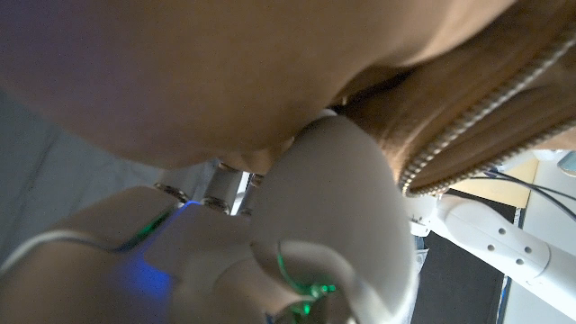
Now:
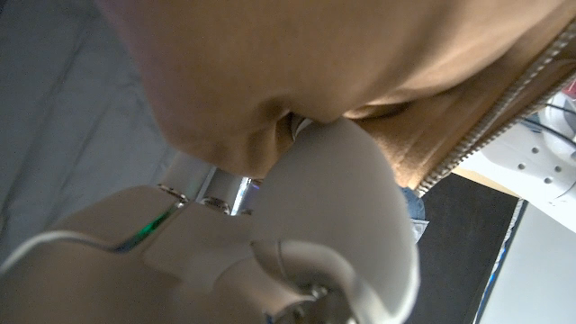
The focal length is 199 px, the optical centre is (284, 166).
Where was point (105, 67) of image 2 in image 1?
[74, 158]
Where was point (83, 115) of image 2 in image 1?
[50, 208]
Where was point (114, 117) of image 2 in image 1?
[86, 202]
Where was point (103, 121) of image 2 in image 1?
[73, 209]
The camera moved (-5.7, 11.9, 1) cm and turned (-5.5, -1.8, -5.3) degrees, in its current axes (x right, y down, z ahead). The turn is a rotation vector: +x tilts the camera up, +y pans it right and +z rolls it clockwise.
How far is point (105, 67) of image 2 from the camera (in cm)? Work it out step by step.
In image 1: (74, 158)
Lens distortion: small, but non-square pixels can throw off triangulation
Depth by eye ≈ 51.7 cm
